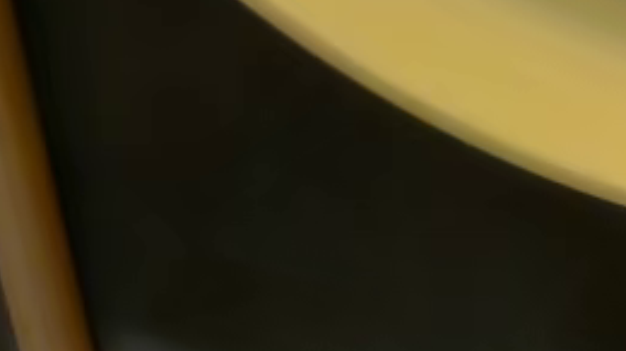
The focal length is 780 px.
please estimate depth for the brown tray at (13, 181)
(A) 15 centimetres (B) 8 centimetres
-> (B) 8 centimetres
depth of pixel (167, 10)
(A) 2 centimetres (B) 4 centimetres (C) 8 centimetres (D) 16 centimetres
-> (C) 8 centimetres
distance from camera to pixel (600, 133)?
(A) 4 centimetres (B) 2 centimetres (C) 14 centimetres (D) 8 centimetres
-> (D) 8 centimetres
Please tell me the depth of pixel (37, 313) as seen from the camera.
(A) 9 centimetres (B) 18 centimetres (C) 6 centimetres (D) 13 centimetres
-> (A) 9 centimetres
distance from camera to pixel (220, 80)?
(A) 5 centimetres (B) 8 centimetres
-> (B) 8 centimetres
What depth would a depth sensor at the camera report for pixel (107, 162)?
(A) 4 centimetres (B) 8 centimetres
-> (B) 8 centimetres
